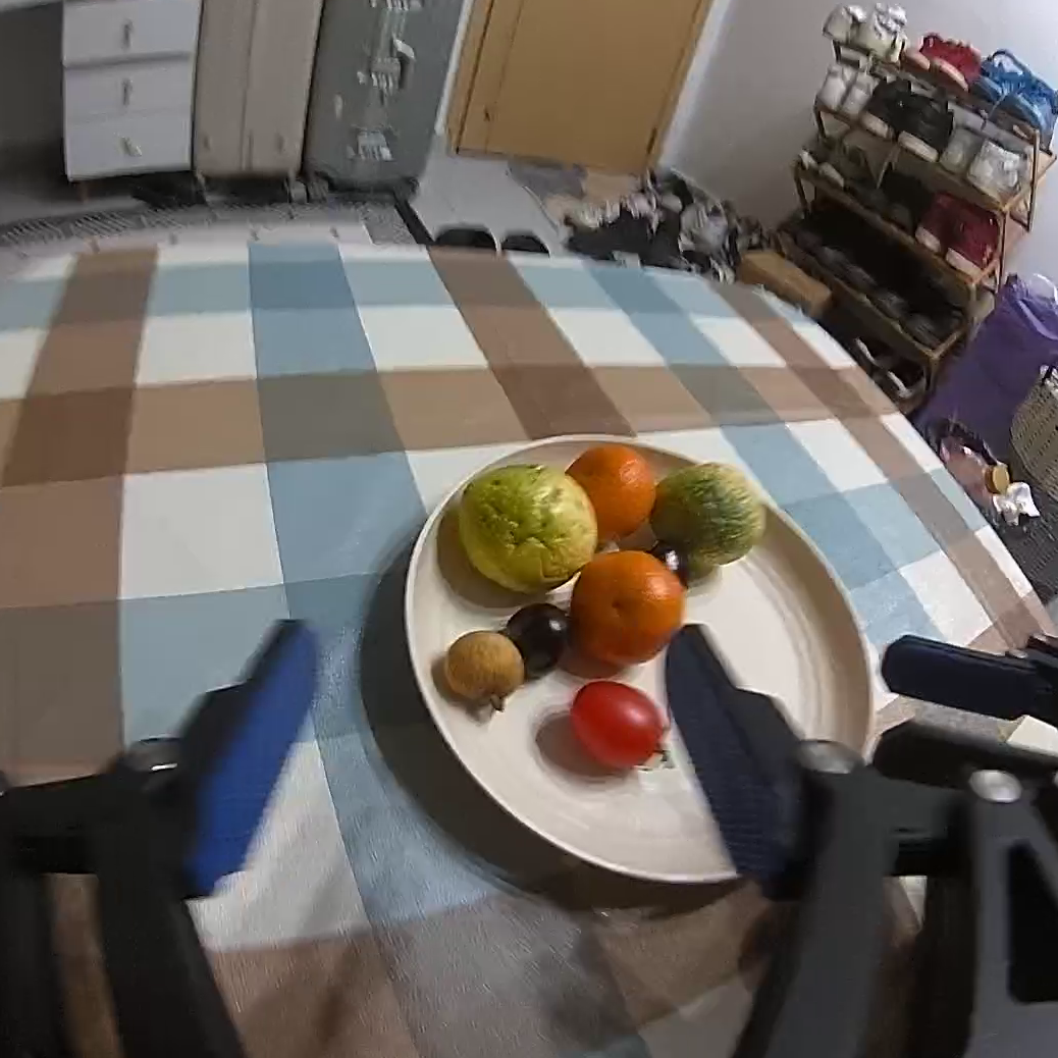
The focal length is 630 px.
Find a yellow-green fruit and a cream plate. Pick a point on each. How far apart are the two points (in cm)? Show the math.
Yellow-green fruit: at (529, 527), depth ~ 21.7 cm
Cream plate: at (804, 644), depth ~ 25.1 cm
Difference in the image plane ~ 14.2 cm
Depth difference = 25.1 - 21.7 = 3.4 cm
Straight-line distance = sqrt(difference in the image plane**2 + depth difference**2) = sqrt(14.2**2 + 3.4**2) = 14.6 cm
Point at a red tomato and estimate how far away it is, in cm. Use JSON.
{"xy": [618, 723], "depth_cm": 18.4}
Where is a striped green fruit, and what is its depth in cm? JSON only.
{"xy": [709, 514], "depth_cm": 24.9}
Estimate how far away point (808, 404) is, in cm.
42.5
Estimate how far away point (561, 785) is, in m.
0.189
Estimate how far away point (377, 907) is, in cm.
15.1
